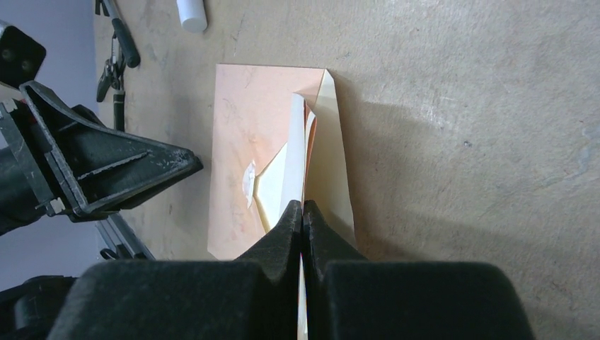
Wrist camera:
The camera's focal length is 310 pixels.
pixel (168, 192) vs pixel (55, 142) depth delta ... 13.7 centimeters
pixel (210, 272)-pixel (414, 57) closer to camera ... Pixel (210, 272)
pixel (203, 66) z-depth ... 25.8 centimeters
